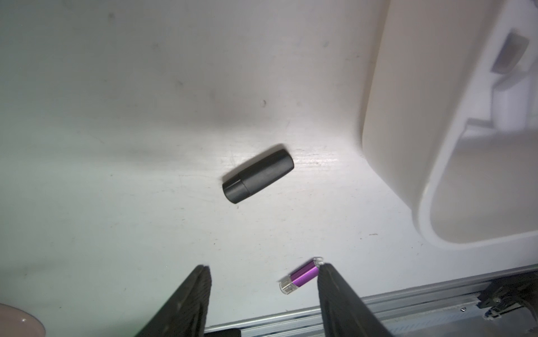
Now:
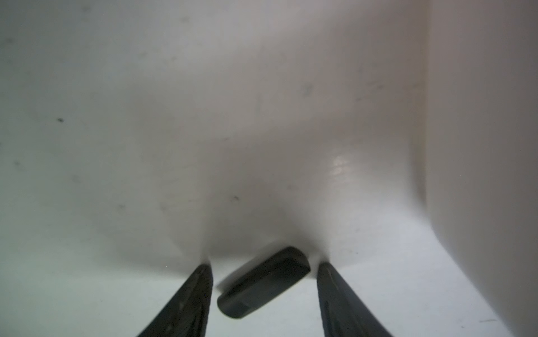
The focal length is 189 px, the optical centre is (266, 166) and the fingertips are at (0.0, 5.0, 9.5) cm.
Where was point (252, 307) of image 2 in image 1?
[249, 192]
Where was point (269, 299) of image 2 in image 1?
[263, 186]
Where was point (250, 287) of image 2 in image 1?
[253, 173]
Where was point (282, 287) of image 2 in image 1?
[274, 177]
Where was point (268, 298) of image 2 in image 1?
[263, 186]
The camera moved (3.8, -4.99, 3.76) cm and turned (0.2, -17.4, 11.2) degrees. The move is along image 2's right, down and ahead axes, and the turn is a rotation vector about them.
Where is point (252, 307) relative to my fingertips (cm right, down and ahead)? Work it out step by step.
Match in image 1: (249, 192)
Lens distortion: small
Corrected for the turn = (249, 192) rotated by (-0.2, 17.4, -11.2) degrees = (312, 190)
Parallax in y = 190 - 307 = -117 px
Pixels from centre = 190 - 166 = 24 px
Depth = (focal length * move down - pixels from centre * move ahead) / parallax = (189 * (-4.99) - 24 * 3.76) / (-117) = (-943.11 - 90.24) / (-117) = -1033.35 / (-117) = 8.8 cm
Right of the camera: about -0.6 cm
Down from the camera: about 6.2 cm
Offset = (right, down, depth) - fingertips = (-0.6, 6.2, 8.8) - (0.0, 5.0, 9.5) = (-0.6, 1.2, -0.7) cm
Is that point where the fingertips would close? yes
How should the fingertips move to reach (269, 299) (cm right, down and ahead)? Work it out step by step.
Match in image 1: (263, 186)
Lens distortion: small
Corrected for the turn = (263, 186) rotated by (-0.2, 17.4, -11.2) degrees = (326, 182)
Parallax in y = 182 - 299 = -117 px
Pixels from centre = 182 - 166 = 16 px
Depth = (focal length * move down - pixels from centre * move ahead) / parallax = (189 * (-4.99) - 16 * 3.76) / (-117) = (-943.11 - 60.16) / (-117) = -1003.27 / (-117) = 8.6 cm
Right of the camera: about 0.1 cm
Down from the camera: about 5.7 cm
Offset = (right, down, depth) - fingertips = (0.1, 5.7, 8.6) - (0.0, 5.0, 9.5) = (0.1, 0.7, -0.9) cm
Is that point where the fingertips would close? yes
